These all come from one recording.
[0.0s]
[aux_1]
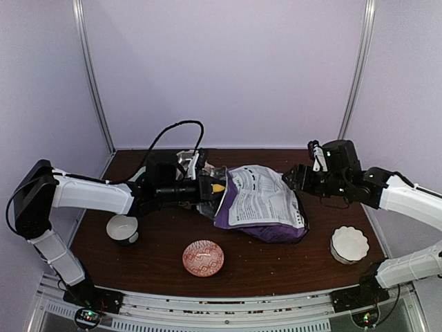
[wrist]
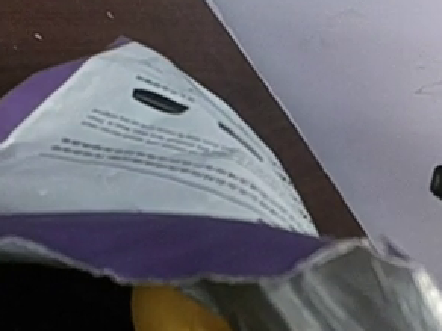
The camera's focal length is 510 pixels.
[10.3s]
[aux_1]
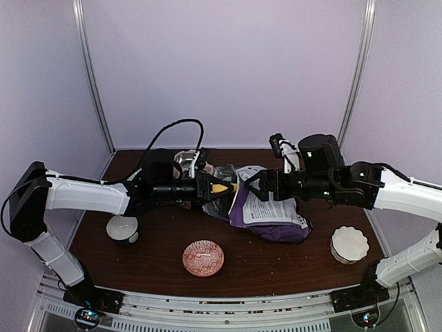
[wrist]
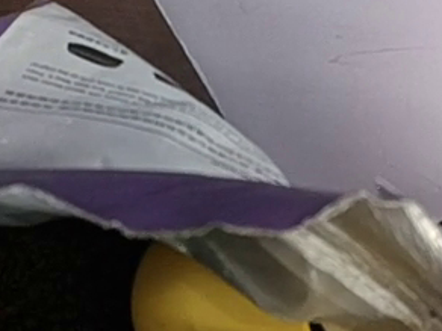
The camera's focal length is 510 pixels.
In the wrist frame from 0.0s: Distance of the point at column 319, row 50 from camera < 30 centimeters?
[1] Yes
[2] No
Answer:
[2]
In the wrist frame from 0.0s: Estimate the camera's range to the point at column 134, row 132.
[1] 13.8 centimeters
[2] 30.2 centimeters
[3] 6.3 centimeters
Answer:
[1]
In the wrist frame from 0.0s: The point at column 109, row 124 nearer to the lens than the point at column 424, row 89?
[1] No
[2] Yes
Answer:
[2]
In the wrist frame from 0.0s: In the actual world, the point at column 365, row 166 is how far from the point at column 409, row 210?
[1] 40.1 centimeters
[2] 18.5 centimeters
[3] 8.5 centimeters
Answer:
[3]
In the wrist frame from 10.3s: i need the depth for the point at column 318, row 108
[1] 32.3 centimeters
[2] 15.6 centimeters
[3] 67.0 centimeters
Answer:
[3]
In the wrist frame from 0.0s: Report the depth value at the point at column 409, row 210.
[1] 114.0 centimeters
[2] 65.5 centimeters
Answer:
[2]
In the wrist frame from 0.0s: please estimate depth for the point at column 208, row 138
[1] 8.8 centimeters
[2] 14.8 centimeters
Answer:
[2]
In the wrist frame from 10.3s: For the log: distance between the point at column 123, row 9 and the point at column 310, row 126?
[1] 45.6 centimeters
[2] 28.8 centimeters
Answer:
[2]
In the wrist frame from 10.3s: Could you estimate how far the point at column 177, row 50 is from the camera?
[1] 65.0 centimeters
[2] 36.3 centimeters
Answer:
[1]
